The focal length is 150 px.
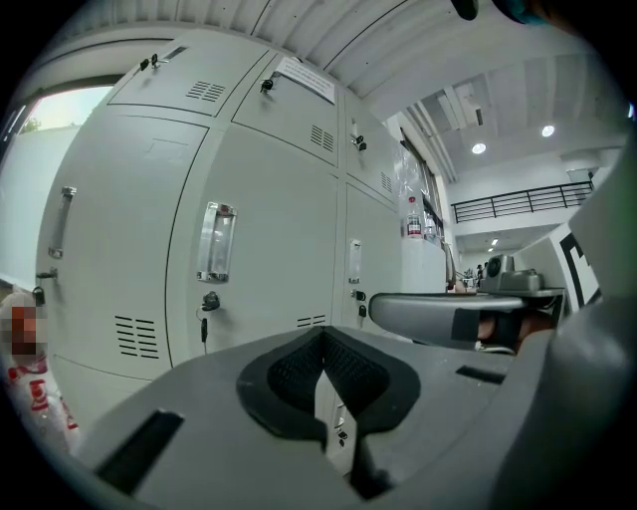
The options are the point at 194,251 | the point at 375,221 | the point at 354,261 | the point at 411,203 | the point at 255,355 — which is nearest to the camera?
the point at 255,355

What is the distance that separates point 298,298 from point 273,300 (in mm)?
47

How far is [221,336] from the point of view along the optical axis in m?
0.18

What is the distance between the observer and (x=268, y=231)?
0.787ft

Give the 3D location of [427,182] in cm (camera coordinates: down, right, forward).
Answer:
(-217.1, 330.4, 375.7)

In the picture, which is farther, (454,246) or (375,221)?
(454,246)

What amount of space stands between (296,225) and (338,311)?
203 mm

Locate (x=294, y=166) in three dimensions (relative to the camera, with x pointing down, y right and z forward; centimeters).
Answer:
(-17.6, -5.0, 27.6)

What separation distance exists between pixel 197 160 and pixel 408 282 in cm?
67.2

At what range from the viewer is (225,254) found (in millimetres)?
199

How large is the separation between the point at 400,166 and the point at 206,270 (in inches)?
34.99

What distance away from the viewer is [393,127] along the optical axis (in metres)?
1.84

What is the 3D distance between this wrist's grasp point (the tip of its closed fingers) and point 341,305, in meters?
0.23

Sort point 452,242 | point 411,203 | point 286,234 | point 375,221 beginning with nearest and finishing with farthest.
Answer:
point 286,234
point 375,221
point 411,203
point 452,242

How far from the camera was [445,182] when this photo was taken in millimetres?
4740

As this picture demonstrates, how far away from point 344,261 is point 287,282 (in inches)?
5.70

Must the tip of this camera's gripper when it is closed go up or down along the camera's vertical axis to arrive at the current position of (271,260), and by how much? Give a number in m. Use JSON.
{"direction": "up", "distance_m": 0.042}

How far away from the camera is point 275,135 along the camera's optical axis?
0.25 metres

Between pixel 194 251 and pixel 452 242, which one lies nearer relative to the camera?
pixel 194 251

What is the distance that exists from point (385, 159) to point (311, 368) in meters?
0.69

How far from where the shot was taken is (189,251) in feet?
0.56

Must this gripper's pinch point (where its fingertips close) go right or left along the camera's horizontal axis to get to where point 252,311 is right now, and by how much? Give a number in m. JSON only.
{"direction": "left", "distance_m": 0.112}

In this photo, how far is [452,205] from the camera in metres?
4.62

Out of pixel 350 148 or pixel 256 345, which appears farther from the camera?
pixel 350 148

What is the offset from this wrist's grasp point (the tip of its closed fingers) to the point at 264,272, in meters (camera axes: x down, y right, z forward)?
(-0.024, -0.096, 0.121)

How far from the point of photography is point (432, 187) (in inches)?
161.26

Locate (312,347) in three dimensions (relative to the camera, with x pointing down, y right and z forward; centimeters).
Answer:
(6.0, -0.5, 8.7)
